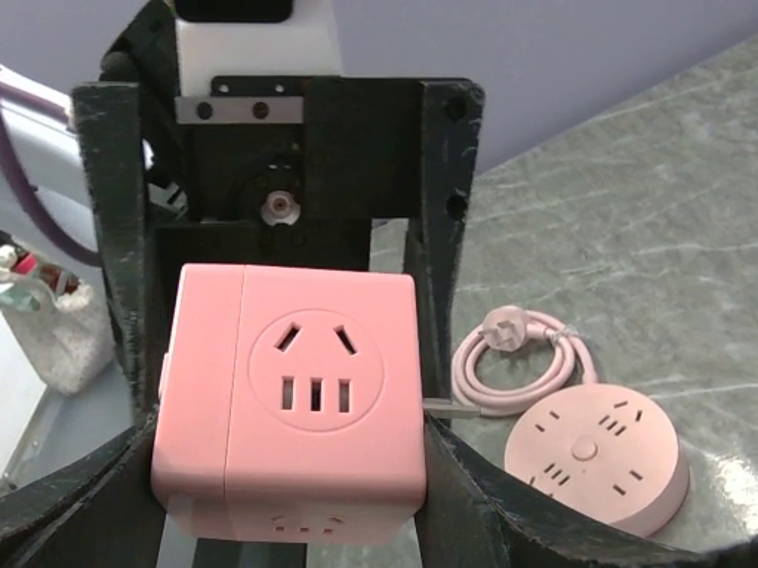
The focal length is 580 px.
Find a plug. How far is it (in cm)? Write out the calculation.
Pixel: (292, 383)
Edges: (286, 542), (296, 270)
Size in the image = √((296 − 286)² + (542 − 270)²) = 272 px
True size ≈ 6.8 cm
Distance from the camera = focal length × true size ÷ size in the image = 580 × 6.8 ÷ 272 = 14.5 cm
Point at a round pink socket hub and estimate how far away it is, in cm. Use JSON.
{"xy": [598, 447], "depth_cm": 35.0}
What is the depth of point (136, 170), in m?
0.189
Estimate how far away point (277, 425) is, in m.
0.127
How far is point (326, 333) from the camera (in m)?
0.137
